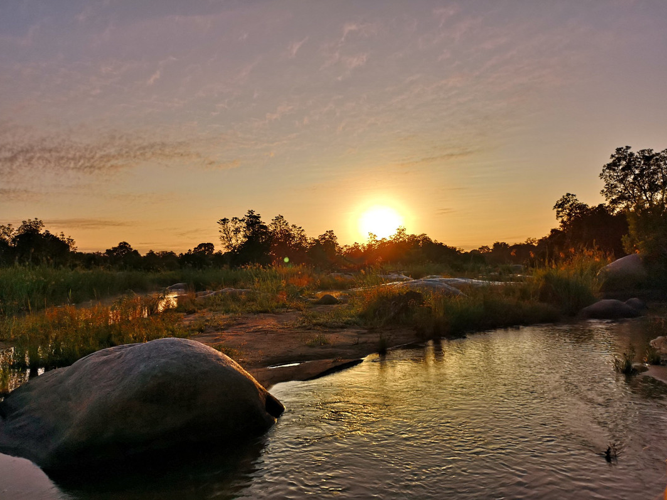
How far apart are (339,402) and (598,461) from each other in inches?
99.7

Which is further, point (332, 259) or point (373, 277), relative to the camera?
point (332, 259)

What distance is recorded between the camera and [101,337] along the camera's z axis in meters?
7.32

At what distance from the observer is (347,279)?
22.9 meters

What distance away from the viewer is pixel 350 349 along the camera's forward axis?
7713 mm

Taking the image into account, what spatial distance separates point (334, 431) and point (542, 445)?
182 centimetres

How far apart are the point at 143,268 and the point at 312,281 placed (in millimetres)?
12977

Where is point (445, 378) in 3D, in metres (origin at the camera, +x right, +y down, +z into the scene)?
(1.49, 1.70, 5.87)

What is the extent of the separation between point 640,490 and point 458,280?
12.4 m

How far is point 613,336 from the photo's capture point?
8.64 m

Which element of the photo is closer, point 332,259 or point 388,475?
point 388,475

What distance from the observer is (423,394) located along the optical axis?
5226 mm

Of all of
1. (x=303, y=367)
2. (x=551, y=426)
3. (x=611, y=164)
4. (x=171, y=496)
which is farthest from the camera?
(x=611, y=164)

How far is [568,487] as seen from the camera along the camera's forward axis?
3.17 m

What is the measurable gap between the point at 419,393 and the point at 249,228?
151 feet

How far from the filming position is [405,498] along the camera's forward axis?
10.1 ft

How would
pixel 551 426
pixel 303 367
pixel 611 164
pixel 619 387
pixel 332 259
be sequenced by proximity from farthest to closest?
pixel 332 259
pixel 611 164
pixel 303 367
pixel 619 387
pixel 551 426

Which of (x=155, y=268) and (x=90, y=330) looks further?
(x=155, y=268)

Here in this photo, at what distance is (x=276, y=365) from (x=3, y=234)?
175 ft

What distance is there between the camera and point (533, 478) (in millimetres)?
3285

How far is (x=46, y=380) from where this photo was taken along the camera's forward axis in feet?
15.9

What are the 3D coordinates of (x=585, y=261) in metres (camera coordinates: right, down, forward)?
(8.11, 0.37, 14.29)

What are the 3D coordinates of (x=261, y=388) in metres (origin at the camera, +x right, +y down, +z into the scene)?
(-0.77, 1.47, 4.72)
